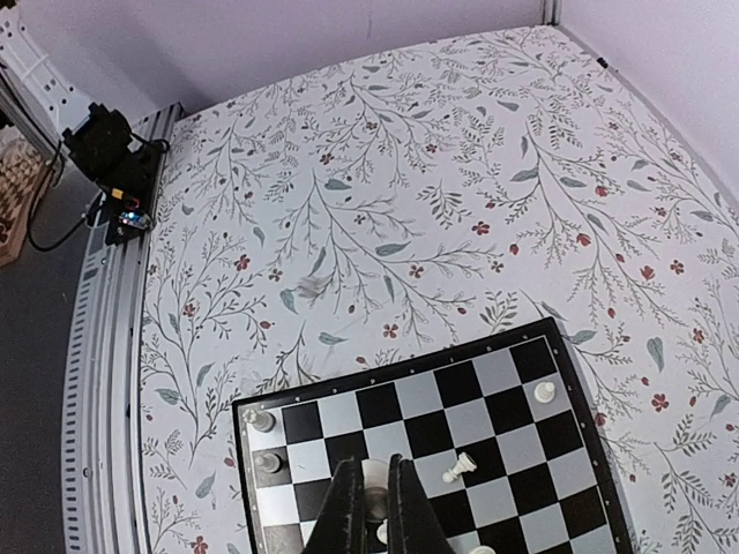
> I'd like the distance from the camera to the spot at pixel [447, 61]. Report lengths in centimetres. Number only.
53.7
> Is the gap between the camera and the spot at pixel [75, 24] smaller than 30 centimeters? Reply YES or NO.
NO
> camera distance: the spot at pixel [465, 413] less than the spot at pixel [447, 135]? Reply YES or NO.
YES
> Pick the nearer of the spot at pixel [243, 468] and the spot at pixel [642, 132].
spot at pixel [243, 468]
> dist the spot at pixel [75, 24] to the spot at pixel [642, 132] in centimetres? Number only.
88.1
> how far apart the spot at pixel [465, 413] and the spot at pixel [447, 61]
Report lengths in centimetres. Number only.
50.5
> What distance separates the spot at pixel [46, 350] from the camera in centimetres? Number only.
39.6
